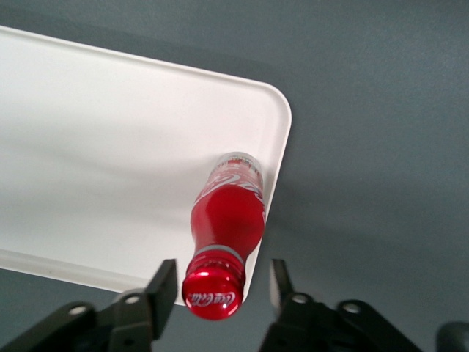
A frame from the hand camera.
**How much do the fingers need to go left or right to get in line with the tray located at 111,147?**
12.5 cm left.

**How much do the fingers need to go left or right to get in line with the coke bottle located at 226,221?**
0.3 cm right.

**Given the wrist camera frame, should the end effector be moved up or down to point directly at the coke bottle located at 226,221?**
Up.

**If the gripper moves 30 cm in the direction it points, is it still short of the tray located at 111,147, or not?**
No.

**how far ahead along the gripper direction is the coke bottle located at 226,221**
About 1.2 cm.

